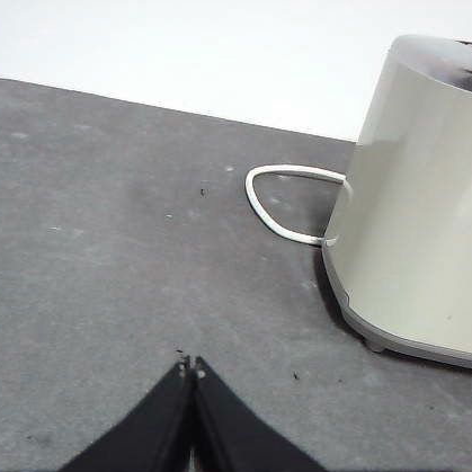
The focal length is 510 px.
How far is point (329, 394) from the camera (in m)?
0.306
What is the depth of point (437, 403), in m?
0.314
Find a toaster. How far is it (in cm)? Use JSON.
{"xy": [454, 214], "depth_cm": 27.8}
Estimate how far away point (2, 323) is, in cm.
31.5
